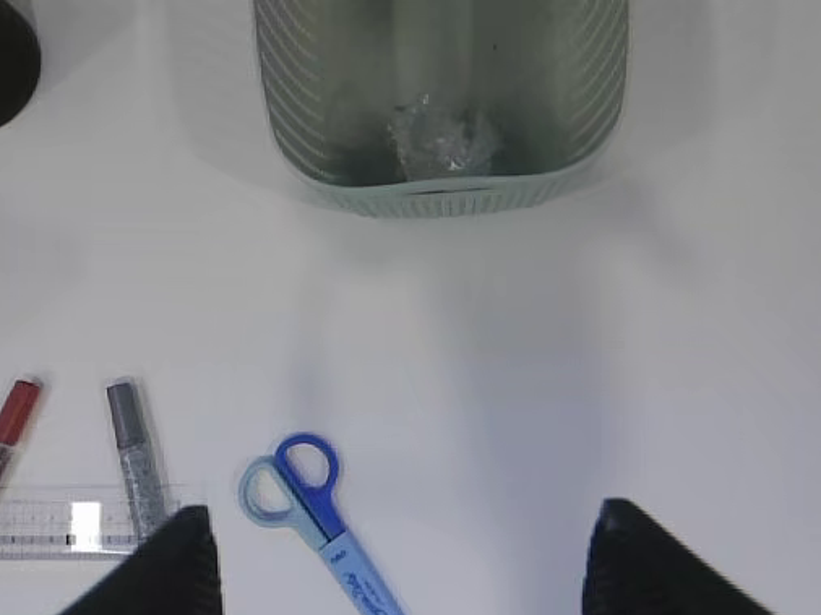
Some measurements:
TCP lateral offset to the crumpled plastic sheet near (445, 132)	Right by 3 cm.
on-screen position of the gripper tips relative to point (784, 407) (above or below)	Below.
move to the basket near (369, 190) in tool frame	Left by 1 cm, up by 0 cm and forward by 22 cm.
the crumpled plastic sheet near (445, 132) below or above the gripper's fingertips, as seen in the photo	Above.
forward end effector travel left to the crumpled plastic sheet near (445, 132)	32 cm.
